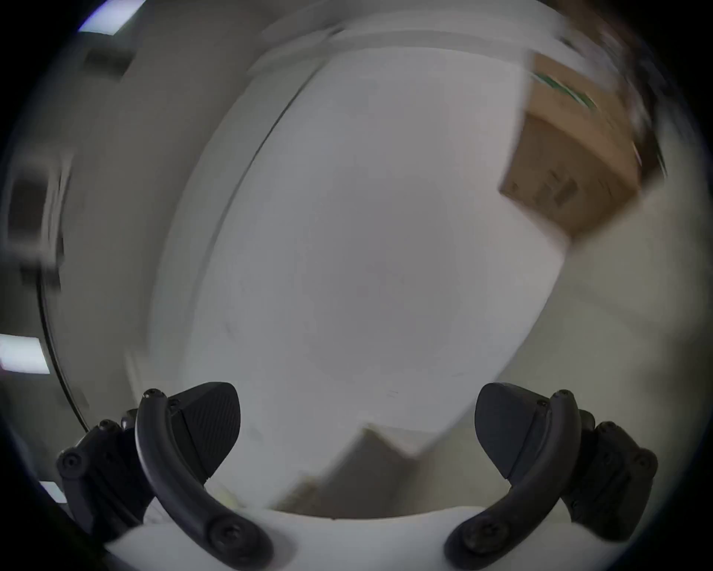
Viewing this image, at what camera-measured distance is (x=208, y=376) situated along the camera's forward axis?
1.880 meters

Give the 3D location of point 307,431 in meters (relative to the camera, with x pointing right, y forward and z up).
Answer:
(-0.365, 1.304, -1.071)

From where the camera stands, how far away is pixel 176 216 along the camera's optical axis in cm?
194.0

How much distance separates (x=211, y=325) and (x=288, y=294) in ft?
3.893

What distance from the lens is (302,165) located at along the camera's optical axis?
1.436m

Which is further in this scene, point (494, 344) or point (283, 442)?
point (283, 442)

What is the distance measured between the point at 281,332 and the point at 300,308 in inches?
10.17

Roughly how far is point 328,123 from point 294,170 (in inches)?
19.22

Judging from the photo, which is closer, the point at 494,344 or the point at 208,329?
the point at 494,344

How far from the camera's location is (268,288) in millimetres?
1499

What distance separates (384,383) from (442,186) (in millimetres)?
1150

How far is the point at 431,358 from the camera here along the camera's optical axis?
101.9 cm

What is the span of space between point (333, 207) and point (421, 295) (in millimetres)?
776

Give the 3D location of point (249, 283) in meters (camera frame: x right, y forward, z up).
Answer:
(-0.886, 1.597, 0.029)

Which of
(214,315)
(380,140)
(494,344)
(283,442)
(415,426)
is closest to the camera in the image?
(494,344)

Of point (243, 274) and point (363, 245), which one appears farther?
point (243, 274)

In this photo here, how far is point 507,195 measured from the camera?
871 millimetres

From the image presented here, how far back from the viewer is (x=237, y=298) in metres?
1.661

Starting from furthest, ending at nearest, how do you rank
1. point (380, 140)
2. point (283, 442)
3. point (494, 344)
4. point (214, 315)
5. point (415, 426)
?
point (214, 315) → point (283, 442) → point (380, 140) → point (415, 426) → point (494, 344)

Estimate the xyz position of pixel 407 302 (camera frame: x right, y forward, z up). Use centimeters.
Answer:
(26.4, 108.9, -8.5)

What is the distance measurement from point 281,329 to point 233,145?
197.9 cm

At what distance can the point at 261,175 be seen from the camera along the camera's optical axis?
1634 mm

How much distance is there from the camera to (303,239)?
138.4 centimetres
